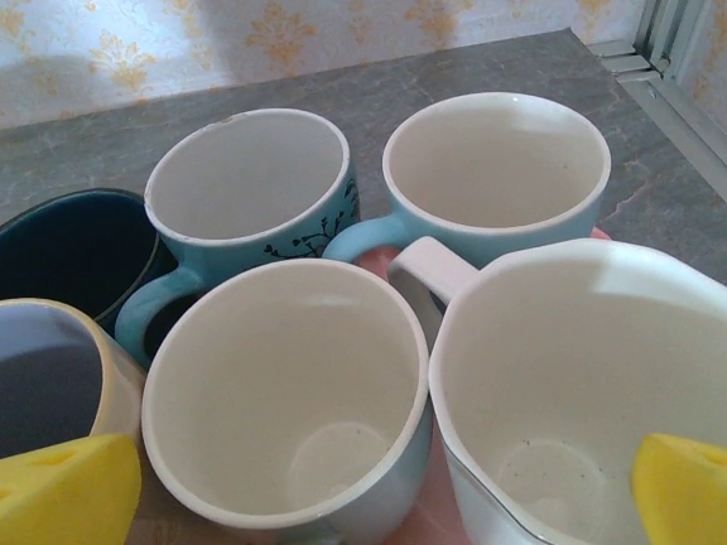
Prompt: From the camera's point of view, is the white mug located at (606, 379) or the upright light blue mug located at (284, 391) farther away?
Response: the upright light blue mug

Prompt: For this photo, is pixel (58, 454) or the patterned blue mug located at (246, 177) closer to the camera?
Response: pixel (58, 454)

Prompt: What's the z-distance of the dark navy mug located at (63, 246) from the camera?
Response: approx. 238mm

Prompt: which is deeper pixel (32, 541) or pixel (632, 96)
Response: pixel (632, 96)

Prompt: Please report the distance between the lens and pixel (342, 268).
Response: approx. 158mm

